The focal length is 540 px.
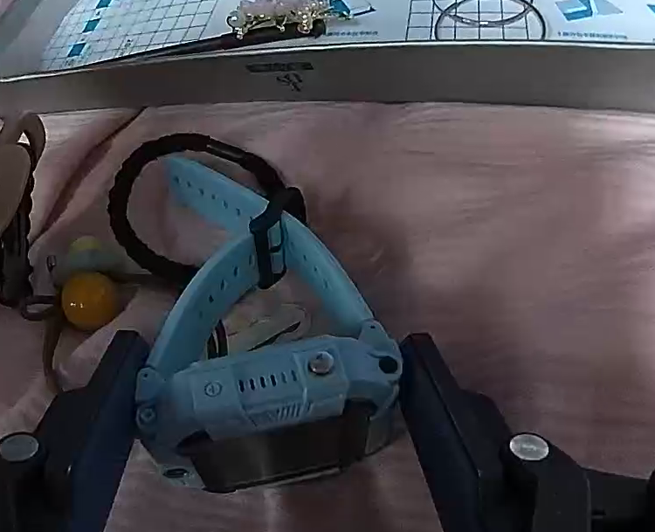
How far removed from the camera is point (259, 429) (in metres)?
0.096

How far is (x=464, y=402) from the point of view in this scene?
96mm

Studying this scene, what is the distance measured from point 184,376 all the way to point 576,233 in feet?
0.346

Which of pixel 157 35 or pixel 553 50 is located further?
pixel 157 35

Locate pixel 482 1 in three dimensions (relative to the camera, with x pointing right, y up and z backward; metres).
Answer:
(0.066, 0.106, -0.195)

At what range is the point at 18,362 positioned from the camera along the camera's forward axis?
13.8 centimetres

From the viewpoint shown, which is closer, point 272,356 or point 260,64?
point 272,356

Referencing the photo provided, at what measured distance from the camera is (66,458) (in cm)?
7.3

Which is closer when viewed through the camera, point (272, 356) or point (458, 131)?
point (272, 356)

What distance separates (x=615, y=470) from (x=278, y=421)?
7.6 cm

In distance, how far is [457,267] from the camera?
140 millimetres

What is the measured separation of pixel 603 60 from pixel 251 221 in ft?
0.380

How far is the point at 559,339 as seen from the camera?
0.122 meters

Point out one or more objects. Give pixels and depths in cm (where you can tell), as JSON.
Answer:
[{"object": "blue watch", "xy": [273, 385], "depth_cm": 9.8}, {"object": "tray", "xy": [369, 88], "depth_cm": 17.3}, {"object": "flower hairpin", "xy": [282, 14], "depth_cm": 21.1}, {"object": "black hair tie", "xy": [142, 210]}, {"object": "yellow bead tie", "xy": [90, 298]}]

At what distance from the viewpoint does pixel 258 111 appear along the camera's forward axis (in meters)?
0.191

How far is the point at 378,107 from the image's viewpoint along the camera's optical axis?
178mm

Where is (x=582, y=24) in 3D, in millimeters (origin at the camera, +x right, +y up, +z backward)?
(104, 91, -179)

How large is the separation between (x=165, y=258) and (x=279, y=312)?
0.044 meters
